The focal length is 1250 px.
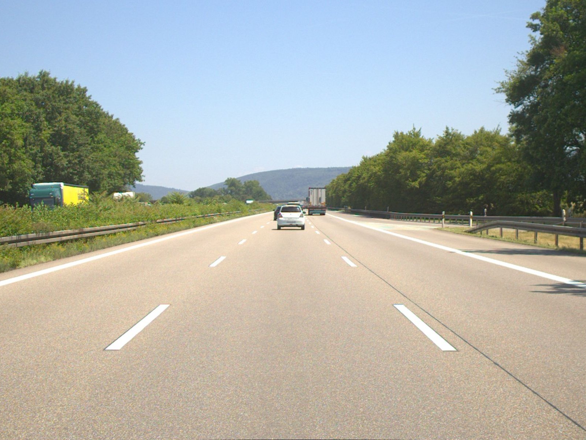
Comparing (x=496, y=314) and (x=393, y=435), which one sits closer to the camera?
(x=393, y=435)

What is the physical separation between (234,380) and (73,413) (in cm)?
207

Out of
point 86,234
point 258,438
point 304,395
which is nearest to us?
point 258,438

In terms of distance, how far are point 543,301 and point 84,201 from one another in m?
32.8

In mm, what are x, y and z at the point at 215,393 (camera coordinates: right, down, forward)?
(-627, 1387, 10139)

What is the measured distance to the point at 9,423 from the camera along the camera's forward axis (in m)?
8.76

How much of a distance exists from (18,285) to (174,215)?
154 feet

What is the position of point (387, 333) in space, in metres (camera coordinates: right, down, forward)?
(1.13, 1.34, 14.99)

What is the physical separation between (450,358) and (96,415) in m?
4.49

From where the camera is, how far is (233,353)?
42.3ft

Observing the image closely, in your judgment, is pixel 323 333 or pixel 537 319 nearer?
pixel 323 333

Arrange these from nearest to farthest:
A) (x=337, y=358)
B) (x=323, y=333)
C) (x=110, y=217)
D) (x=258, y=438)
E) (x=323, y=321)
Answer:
(x=258, y=438), (x=337, y=358), (x=323, y=333), (x=323, y=321), (x=110, y=217)

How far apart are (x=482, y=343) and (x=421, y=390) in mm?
3735

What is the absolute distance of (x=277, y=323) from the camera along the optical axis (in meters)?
16.1

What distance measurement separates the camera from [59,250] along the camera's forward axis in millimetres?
34538

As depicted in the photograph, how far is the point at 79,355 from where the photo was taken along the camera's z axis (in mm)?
12758

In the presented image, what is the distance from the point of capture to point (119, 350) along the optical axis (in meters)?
13.2

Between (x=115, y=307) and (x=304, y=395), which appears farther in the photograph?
(x=115, y=307)

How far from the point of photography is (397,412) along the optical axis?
9202 mm

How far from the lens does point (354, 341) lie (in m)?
14.2

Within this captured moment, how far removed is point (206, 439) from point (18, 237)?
79.7 feet

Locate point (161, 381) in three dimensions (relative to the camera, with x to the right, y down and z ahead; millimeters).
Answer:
(-1143, 1387, 10896)

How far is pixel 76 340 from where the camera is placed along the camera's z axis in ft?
46.5
